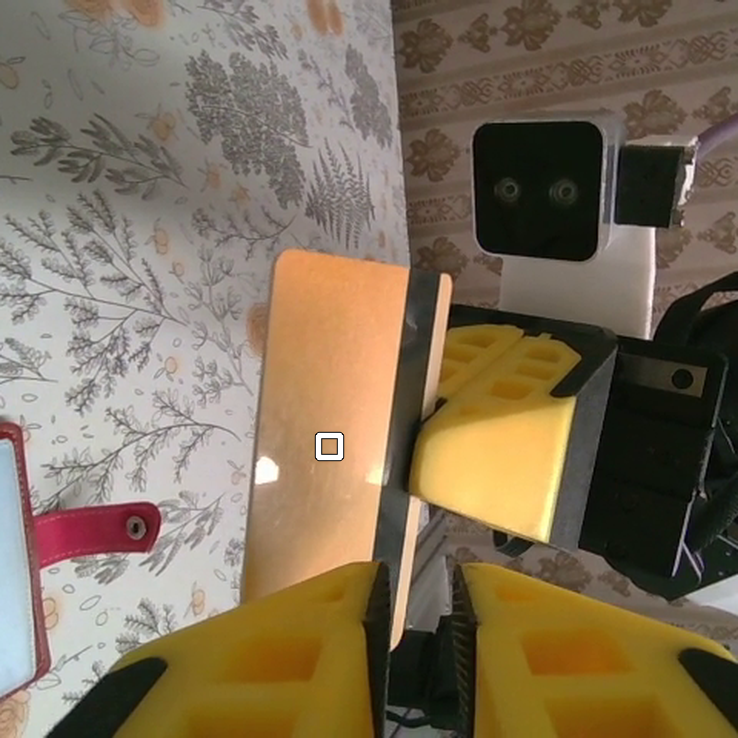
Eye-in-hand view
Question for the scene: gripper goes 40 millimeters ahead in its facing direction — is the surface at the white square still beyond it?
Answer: No
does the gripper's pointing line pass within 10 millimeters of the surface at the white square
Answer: No
